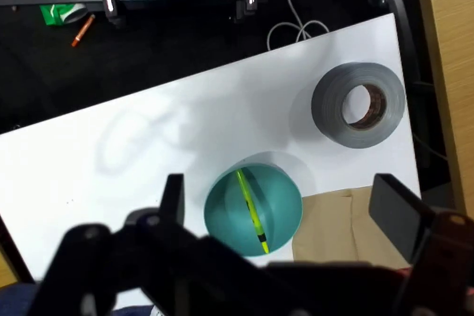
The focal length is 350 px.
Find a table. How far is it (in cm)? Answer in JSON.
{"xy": [63, 179], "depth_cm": 59.7}
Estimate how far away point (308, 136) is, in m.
0.635
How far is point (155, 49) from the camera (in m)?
1.253
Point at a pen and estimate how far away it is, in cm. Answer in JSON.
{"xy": [251, 208], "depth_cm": 64.1}
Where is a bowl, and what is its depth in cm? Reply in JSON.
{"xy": [285, 212], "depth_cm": 64.0}
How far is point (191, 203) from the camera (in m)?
0.643
